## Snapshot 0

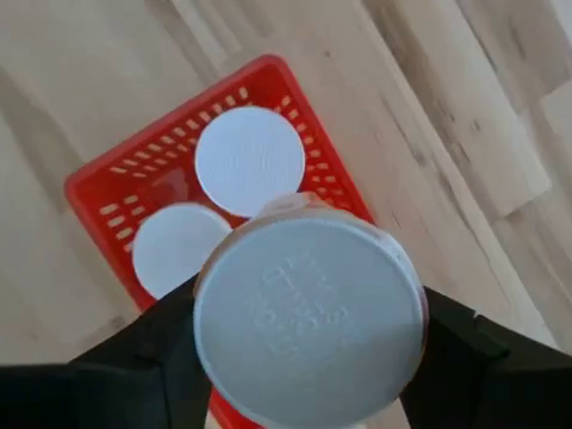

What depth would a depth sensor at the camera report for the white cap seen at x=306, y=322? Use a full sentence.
From the lens, the white cap seen at x=306, y=322 is about 75 millimeters away.
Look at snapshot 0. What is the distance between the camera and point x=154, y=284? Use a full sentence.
Relative to the camera, point x=154, y=284 sits at a depth of 160 millimeters.
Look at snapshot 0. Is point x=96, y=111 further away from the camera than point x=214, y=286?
yes
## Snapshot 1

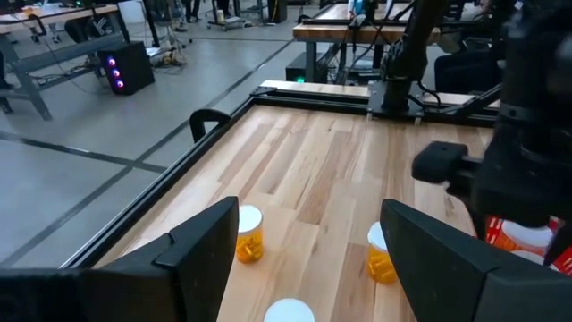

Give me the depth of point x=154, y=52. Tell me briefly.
The distance from the camera to point x=154, y=52 is 3768 millimeters.
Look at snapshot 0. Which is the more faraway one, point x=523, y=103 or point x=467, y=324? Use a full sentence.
Ranking point x=523, y=103 and point x=467, y=324 by depth, the farther comes out as point x=523, y=103.
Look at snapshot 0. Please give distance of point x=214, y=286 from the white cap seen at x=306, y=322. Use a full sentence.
As the crow flies, point x=214, y=286 to the white cap seen at x=306, y=322 is 19 millimeters.
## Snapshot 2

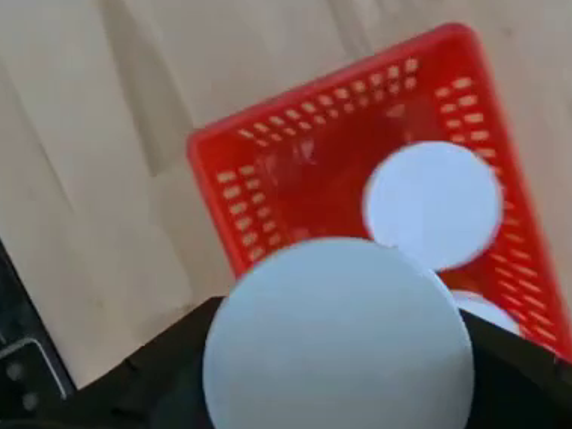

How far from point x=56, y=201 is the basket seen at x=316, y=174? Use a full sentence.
Going straight from the basket seen at x=316, y=174 to point x=56, y=201 covers 142 millimeters.
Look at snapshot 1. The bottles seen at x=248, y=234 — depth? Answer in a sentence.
The camera's distance to the bottles seen at x=248, y=234 comes out to 345 millimeters.
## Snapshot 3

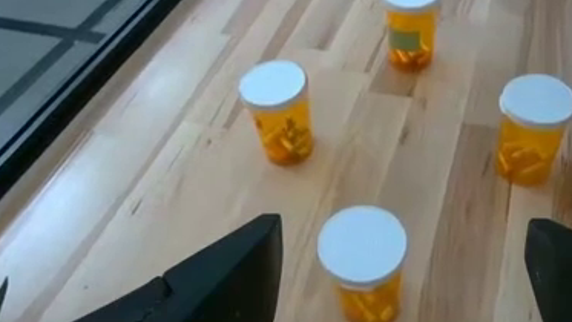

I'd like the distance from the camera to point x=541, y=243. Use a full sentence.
Relative to the camera, point x=541, y=243 sits at a depth of 92 millimeters.
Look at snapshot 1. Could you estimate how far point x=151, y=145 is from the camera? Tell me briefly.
Looking through the camera, point x=151, y=145 is about 2282 millimeters away.
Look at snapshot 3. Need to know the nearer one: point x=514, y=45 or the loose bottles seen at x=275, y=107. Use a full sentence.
In the comparison between point x=514, y=45 and the loose bottles seen at x=275, y=107, the closer to the camera is the loose bottles seen at x=275, y=107.
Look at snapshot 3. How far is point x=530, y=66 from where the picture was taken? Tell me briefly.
The range from the camera to point x=530, y=66 is 394 millimeters.
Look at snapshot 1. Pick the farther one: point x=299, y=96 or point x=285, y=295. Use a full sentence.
Between point x=299, y=96 and point x=285, y=295, the more distant from the lens is point x=299, y=96.
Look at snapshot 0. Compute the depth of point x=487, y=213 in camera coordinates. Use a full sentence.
Relative to the camera, point x=487, y=213 sits at a depth of 237 millimeters.
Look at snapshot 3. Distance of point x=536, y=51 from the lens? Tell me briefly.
The z-distance from the camera to point x=536, y=51 is 406 millimeters.
